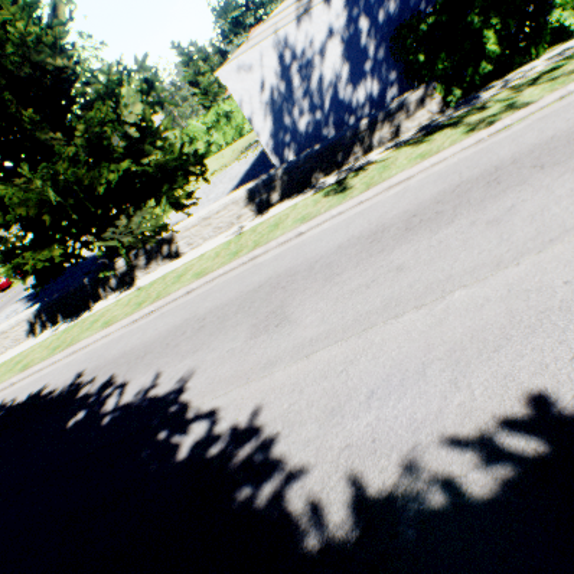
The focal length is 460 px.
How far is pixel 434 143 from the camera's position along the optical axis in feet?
29.4

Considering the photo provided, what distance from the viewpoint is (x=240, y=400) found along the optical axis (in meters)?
5.30

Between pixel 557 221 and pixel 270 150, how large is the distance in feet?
38.0

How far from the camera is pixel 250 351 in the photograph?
20.3 feet

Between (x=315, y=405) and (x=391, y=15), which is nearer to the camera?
(x=315, y=405)

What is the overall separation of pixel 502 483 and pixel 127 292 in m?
12.0

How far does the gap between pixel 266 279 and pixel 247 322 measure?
1.35 m

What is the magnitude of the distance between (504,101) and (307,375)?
7194 mm

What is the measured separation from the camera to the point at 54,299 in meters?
14.4

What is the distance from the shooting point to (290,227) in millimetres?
9670

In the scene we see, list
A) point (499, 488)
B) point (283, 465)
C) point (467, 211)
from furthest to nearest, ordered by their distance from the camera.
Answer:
point (467, 211) → point (283, 465) → point (499, 488)

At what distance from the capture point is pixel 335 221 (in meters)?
8.78

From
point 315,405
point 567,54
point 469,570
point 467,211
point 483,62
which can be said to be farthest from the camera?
point 483,62

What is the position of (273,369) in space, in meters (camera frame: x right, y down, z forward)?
(-0.13, 0.98, 5.44)

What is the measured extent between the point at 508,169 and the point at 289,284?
12.1 feet

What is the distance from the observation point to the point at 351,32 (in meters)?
13.2

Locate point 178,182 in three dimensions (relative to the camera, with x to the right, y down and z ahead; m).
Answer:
(-2.87, -2.82, 13.39)

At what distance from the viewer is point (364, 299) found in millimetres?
5593

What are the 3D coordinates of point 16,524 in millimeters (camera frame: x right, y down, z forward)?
(-3177, 2859, 5914)

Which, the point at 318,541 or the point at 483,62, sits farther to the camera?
the point at 483,62

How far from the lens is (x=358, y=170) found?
10439 mm

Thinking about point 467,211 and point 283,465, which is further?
point 467,211

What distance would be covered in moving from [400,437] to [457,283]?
1.99 m
